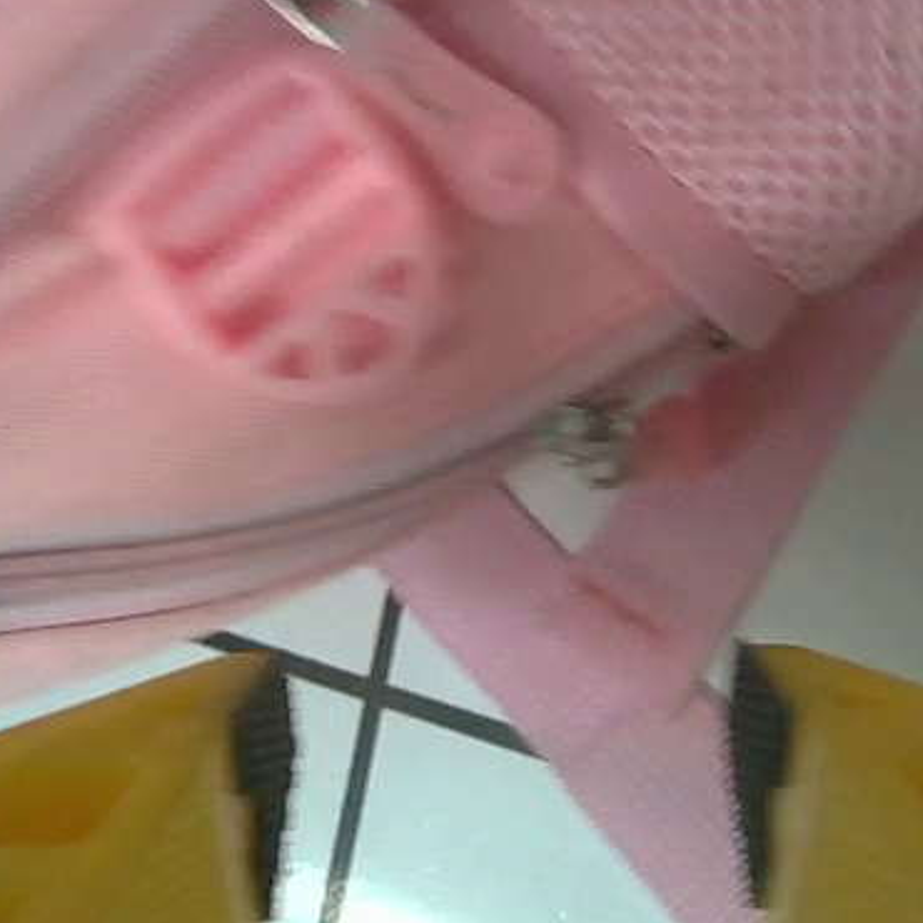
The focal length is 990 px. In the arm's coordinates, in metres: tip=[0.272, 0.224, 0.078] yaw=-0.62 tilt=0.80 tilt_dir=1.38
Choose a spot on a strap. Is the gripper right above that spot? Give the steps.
Strap: at (614, 657)
Going straight down, the gripper lands at: (679, 654)
Error right in the picture ≈ -0.011 m
Error up in the picture ≈ 0.000 m
Picture right, in the arm's axes = (cos(yaw), sin(yaw)) = (cos(-0.62), sin(-0.62)) = (0.814, -0.581)
Picture up, in the arm's axes = (-sin(yaw), cos(yaw)) = (0.581, 0.814)
Move = error right × picture right + error up × picture up = -0.011 × (0.814, -0.581) + 0.000 × (0.581, 0.814) = (-0.009, 0.006) m
Goal = tip + move = (0.272, 0.224) + (-0.009, 0.006) = (0.263, 0.230) m
Length of the move = √((-0.009)² + 0.006²) = 0.011 m
Lined up (within 0.02 m)? 0.011 < 0.02, so yes
